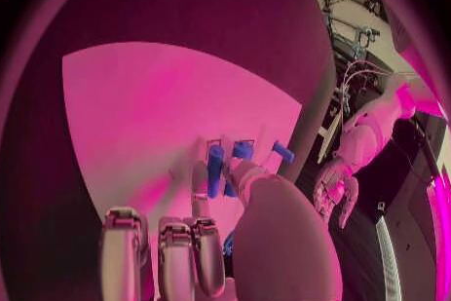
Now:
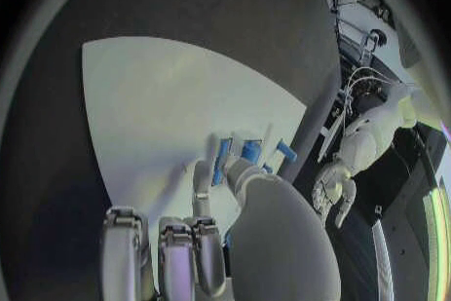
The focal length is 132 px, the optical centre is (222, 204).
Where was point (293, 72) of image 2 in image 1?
[285, 70]
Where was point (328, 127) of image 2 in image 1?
[326, 126]
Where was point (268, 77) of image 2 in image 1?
[258, 76]
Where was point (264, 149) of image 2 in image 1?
[258, 150]
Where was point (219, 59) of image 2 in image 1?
[204, 60]
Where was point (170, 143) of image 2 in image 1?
[158, 149]
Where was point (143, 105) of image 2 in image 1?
[128, 112]
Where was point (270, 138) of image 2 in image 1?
[264, 139]
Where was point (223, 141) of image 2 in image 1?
[210, 143]
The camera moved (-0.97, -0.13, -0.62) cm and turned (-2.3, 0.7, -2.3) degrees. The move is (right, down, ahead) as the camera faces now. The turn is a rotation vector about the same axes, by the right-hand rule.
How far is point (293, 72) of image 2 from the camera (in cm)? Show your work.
Match in image 1: (285, 70)
Lens distortion: too large to triangulate
Depth by eye ~ 15.2 cm
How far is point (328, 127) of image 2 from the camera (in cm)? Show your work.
Match in image 1: (326, 126)
Lens distortion: too large to triangulate
Depth by eye ~ 112.3 cm
